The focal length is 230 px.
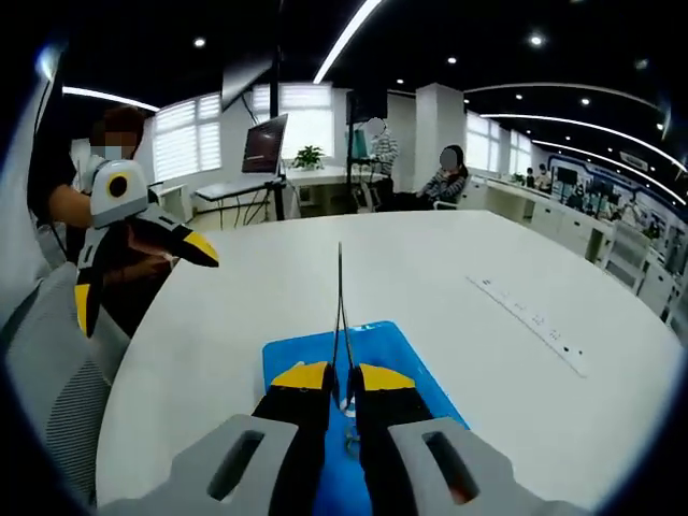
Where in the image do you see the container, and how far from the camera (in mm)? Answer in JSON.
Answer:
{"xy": [289, 360], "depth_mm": 181}

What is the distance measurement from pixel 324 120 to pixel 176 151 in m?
3.083

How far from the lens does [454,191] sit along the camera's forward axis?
1871 millimetres

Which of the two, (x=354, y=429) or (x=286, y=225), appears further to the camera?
(x=286, y=225)

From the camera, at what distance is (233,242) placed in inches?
20.77

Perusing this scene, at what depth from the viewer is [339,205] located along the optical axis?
2856 mm

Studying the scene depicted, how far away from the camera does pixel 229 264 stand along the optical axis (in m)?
0.420

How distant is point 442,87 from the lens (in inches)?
119.53

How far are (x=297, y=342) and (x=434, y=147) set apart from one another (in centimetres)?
435.6

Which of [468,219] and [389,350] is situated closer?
[389,350]

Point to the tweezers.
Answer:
[339, 313]

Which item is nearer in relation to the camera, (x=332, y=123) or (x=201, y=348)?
(x=201, y=348)

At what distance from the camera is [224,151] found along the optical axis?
11.698 feet

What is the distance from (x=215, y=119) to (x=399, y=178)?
3.974 m

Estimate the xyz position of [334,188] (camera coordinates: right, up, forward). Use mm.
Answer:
(-131, 932, 2761)

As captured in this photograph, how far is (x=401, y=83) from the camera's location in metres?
3.456

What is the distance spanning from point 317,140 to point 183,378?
451.6 cm

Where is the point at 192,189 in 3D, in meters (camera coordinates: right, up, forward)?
(-3.059, 1.467, 3.663)

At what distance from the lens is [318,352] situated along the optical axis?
0.626 ft
